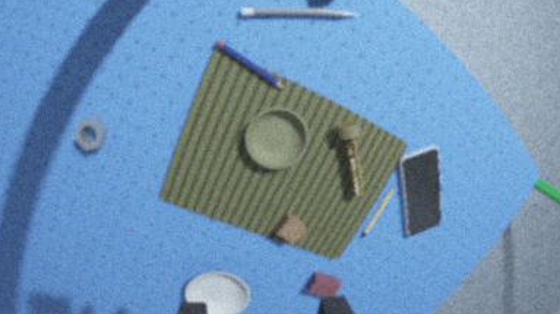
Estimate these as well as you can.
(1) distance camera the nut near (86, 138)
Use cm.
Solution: 35.7
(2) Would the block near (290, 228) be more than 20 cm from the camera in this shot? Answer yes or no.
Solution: yes
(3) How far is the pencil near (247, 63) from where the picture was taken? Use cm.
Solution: 36.2
